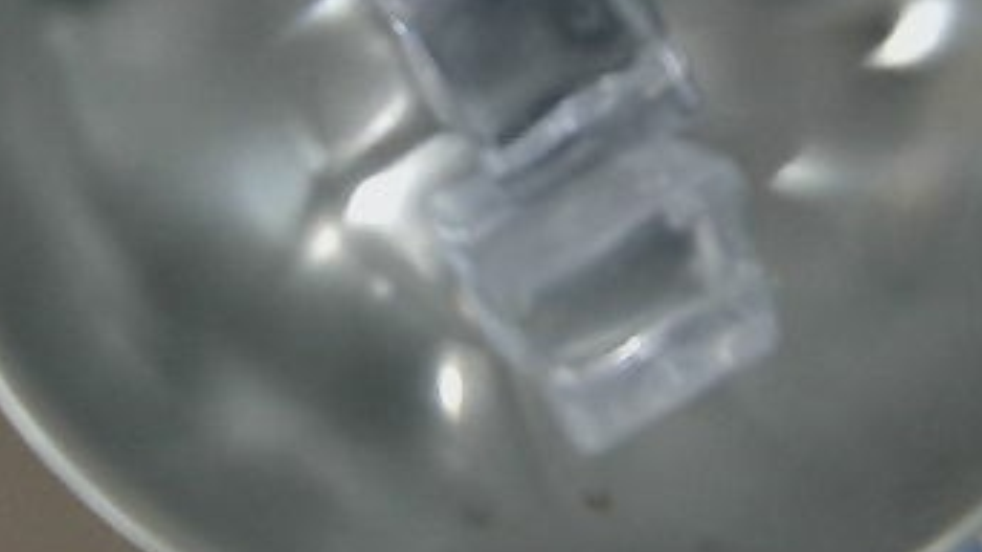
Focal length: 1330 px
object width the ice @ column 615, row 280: 3cm.
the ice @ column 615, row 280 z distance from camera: 12cm.
